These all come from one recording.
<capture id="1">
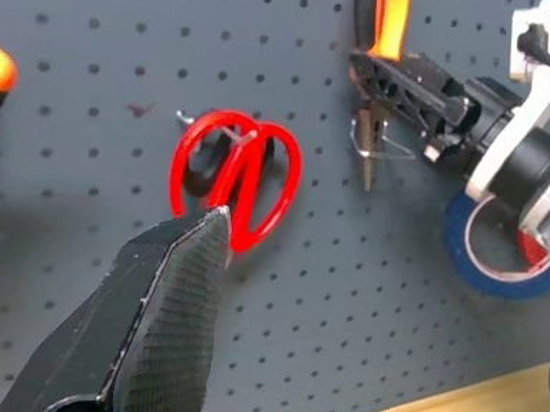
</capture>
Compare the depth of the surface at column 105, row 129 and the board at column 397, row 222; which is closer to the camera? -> surface at column 105, row 129
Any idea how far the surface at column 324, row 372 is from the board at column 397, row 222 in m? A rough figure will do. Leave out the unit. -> 0.15
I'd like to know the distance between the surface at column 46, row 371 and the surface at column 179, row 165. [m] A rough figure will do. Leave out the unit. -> 0.27
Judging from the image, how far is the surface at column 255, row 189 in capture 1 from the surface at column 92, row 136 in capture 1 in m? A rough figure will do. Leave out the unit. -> 0.10
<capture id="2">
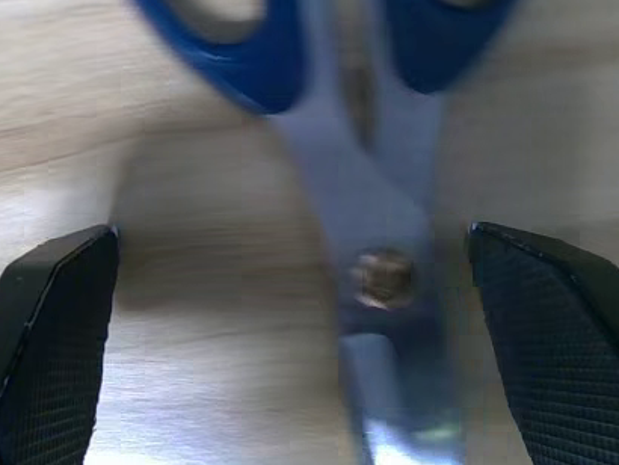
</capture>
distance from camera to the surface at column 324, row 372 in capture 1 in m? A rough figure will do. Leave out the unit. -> 0.50
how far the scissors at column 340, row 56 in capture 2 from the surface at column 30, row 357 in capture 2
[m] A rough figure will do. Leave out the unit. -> 0.07
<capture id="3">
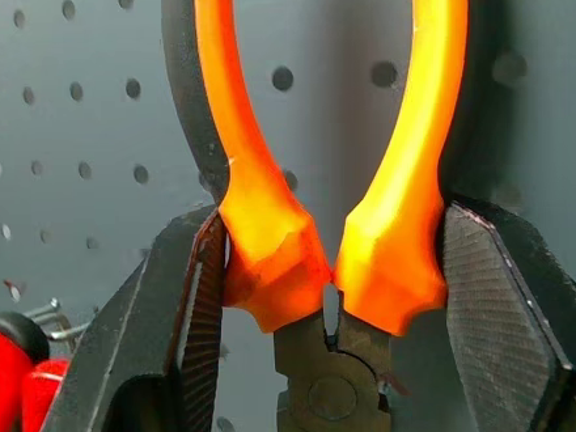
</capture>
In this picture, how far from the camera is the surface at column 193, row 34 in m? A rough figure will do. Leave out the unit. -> 0.08
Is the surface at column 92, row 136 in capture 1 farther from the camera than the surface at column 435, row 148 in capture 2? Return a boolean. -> True
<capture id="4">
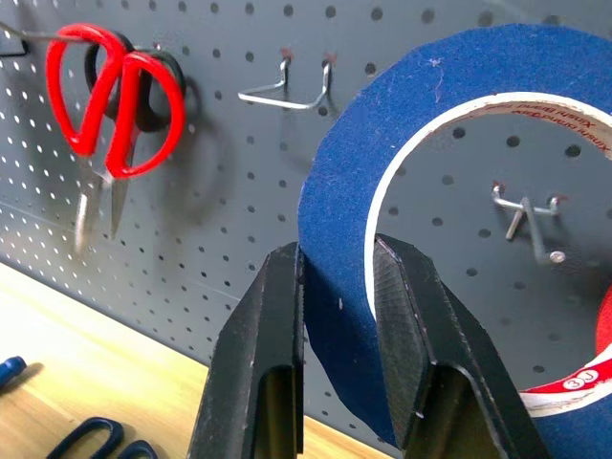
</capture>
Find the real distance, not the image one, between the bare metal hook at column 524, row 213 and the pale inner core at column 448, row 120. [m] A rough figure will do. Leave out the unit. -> 0.12
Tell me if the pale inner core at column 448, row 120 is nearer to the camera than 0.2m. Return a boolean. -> True
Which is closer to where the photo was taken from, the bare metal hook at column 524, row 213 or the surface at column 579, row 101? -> surface at column 579, row 101
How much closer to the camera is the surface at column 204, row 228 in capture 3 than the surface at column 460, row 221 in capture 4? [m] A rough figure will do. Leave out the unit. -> 0.13
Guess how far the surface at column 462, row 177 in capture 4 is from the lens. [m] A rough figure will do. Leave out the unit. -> 0.20
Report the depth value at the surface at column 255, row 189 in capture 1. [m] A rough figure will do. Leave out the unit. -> 0.35
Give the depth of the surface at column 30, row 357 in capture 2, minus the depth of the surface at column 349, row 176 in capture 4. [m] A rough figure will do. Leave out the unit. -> -0.03
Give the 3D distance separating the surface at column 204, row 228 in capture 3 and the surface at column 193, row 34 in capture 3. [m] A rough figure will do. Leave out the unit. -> 0.03
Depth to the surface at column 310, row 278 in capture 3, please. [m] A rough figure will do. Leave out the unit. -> 0.09
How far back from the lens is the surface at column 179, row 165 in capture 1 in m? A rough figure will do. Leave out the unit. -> 0.33
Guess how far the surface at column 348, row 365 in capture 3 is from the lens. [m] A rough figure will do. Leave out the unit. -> 0.09
